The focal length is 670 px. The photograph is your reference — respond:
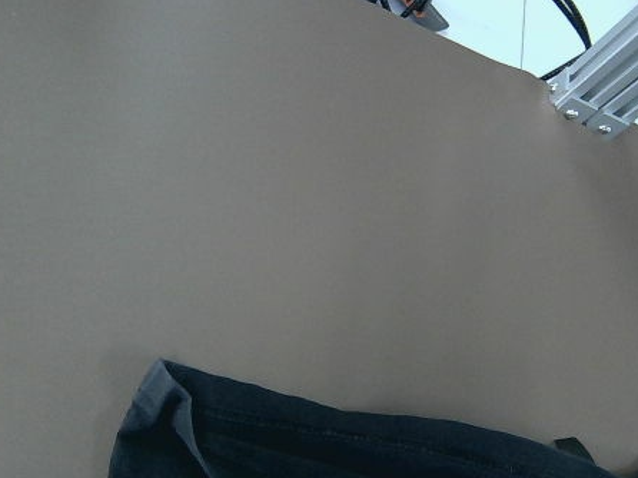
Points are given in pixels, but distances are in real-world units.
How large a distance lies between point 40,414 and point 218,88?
218 mm

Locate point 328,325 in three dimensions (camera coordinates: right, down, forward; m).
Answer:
(0.005, 0.049, 0.376)

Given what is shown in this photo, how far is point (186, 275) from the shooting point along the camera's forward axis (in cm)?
35.8

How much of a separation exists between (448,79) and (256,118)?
0.16m

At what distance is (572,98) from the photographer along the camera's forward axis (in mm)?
504

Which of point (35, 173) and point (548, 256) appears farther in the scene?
point (548, 256)

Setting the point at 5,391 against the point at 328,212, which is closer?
the point at 5,391

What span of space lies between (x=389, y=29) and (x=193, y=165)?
199 millimetres

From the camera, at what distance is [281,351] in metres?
0.36

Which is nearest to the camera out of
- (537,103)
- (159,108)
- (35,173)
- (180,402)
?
(180,402)

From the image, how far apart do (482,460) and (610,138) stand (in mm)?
309

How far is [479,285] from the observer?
16.99 inches

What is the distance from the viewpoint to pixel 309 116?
0.44 metres

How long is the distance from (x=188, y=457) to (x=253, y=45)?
10.43 inches

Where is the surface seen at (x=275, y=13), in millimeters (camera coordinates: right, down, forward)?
(-30, -154, 460)

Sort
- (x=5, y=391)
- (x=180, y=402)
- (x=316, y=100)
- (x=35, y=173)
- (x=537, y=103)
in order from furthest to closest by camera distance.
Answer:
1. (x=537, y=103)
2. (x=316, y=100)
3. (x=35, y=173)
4. (x=180, y=402)
5. (x=5, y=391)

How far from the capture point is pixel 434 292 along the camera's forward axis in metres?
0.41

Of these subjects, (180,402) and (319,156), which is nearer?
(180,402)

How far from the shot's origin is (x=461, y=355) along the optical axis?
40.1 centimetres

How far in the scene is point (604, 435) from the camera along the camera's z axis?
41.7cm

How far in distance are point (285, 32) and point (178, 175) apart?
0.459ft

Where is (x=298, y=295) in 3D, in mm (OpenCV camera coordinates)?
(-12, 32, 378)

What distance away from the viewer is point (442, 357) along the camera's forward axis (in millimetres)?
396
